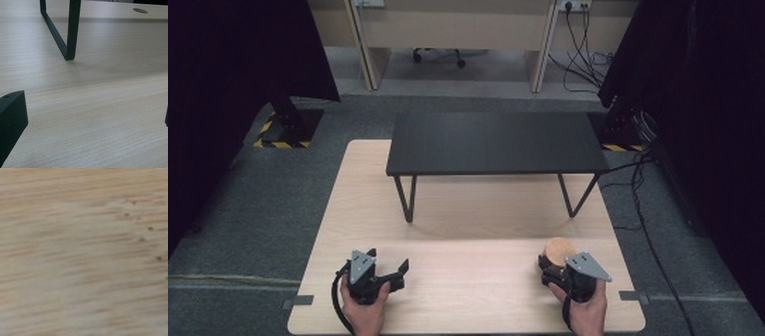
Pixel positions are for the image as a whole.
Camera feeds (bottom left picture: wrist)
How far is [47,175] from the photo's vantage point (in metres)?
0.09

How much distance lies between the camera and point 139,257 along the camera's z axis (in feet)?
0.23

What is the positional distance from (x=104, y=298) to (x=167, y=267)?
0.01 meters

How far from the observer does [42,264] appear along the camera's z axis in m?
0.07

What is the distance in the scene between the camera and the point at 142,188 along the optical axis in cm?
8.6

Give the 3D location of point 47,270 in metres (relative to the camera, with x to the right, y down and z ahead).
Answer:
(-0.007, 0.004, 0.065)

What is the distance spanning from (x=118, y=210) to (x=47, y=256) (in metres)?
0.02

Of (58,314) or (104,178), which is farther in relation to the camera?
(104,178)

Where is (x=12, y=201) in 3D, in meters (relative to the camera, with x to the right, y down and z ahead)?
(-0.016, -0.011, 0.078)

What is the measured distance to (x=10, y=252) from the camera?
68 millimetres

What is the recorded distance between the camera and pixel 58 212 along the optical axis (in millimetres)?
77

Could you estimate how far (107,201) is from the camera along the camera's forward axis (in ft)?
0.27

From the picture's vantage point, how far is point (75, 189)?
8.3 centimetres
